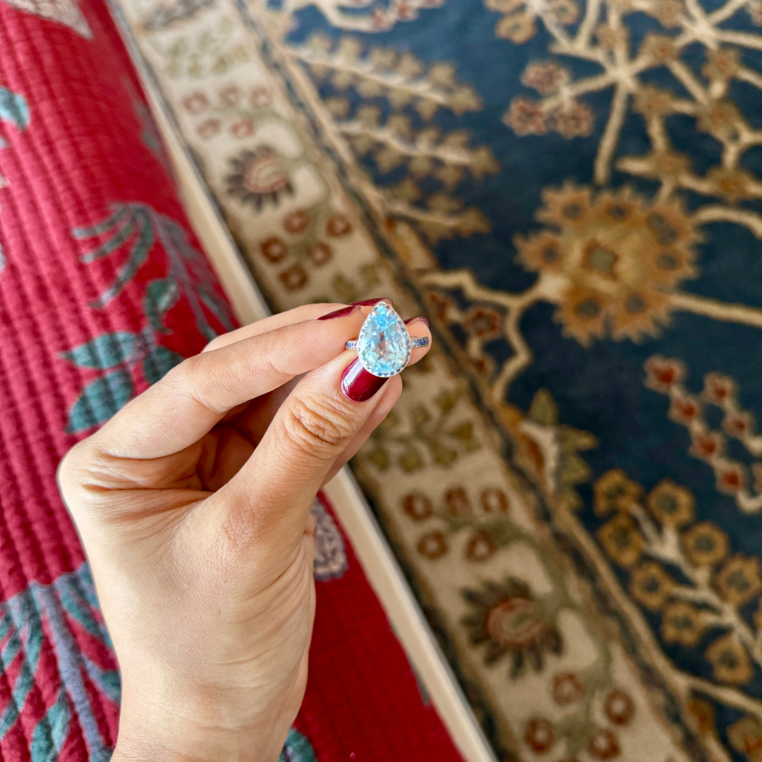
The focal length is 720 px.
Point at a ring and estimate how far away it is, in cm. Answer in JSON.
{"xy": [384, 342], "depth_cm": 16.5}
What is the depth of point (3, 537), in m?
0.194
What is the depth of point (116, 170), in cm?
22.8
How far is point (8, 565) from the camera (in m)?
0.193
